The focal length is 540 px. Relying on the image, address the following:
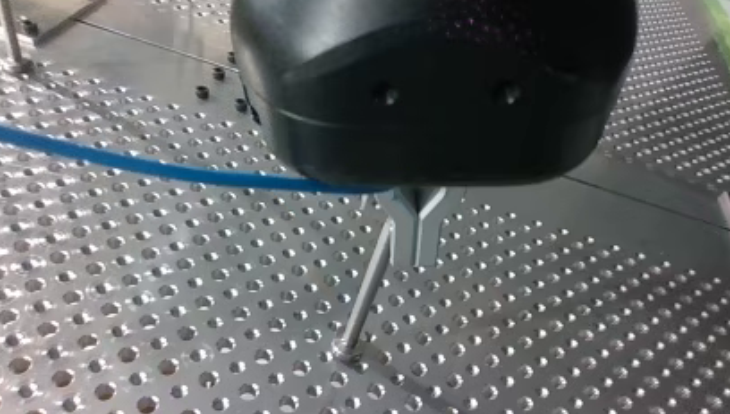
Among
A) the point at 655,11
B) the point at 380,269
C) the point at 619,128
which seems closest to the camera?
the point at 380,269

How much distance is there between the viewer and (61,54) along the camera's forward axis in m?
0.417

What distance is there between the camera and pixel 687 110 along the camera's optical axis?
23.38 inches

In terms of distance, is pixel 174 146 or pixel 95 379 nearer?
pixel 95 379

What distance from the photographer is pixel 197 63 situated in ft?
1.469

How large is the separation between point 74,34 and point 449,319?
1.198 feet

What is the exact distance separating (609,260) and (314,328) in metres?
0.227

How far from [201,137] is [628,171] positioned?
0.362m

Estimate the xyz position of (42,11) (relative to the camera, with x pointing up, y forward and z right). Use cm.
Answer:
(15.6, 44.4, -25.8)

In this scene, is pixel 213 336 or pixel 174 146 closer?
pixel 213 336

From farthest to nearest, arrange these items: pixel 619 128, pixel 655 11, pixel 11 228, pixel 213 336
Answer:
pixel 655 11, pixel 619 128, pixel 11 228, pixel 213 336

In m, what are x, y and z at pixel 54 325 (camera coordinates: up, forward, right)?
(-0.057, 0.264, -0.150)

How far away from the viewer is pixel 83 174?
33.6 cm

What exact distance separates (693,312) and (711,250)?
3.29 inches

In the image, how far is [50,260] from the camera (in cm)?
28.8

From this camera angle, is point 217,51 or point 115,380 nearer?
point 115,380

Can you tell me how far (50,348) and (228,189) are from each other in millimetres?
138

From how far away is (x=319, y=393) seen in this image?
0.270 meters

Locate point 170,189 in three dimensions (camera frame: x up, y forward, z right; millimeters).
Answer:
(11, 343, -121)

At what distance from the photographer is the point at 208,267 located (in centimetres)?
30.7

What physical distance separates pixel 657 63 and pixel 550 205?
36.7 cm

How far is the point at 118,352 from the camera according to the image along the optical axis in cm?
26.1

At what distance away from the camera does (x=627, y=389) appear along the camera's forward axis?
31.3 centimetres
